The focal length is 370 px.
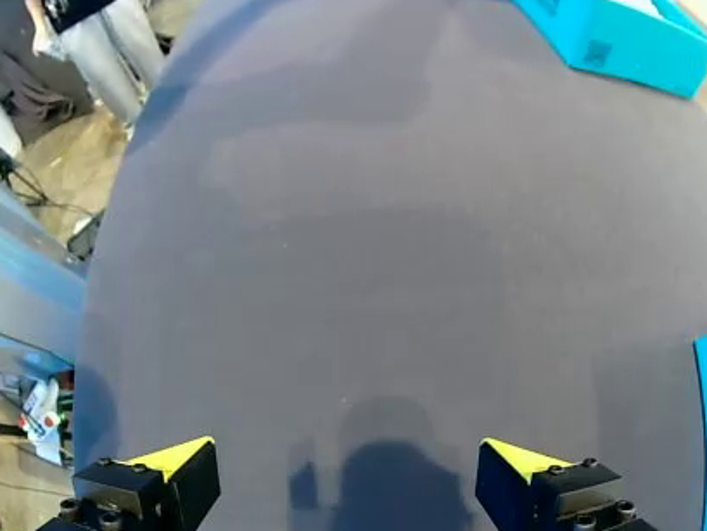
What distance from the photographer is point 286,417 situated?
26.0 centimetres

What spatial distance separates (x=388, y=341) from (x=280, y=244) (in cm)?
13.0

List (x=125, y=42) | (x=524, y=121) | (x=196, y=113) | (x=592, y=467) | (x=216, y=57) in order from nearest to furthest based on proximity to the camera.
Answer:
(x=592, y=467) < (x=524, y=121) < (x=196, y=113) < (x=216, y=57) < (x=125, y=42)

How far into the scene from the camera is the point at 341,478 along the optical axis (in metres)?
0.236

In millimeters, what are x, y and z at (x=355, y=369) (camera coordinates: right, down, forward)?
(1, 80, 272)

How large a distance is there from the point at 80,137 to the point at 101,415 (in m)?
2.379

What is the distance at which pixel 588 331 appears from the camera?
26.2cm

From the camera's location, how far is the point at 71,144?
1775mm

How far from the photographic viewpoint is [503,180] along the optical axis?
1.091 feet

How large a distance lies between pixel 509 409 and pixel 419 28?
52.6cm

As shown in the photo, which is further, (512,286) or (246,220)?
(246,220)

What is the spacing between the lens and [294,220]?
1.099ft

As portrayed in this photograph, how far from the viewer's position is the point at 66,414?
697 mm

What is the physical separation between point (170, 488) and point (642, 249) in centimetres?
41.4

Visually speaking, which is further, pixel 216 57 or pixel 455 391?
pixel 216 57

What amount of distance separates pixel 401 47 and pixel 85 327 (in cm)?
53.1

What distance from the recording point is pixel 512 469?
0.244ft

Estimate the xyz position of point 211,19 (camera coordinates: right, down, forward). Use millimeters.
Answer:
(-280, -512, 578)

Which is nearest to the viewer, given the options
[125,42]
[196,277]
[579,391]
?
[579,391]

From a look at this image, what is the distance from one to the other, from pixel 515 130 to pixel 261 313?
0.330 meters

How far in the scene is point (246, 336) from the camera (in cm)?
29.2

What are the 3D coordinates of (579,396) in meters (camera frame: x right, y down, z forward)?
(0.186, 0.101, 0.241)

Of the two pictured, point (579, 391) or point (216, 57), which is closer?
point (579, 391)
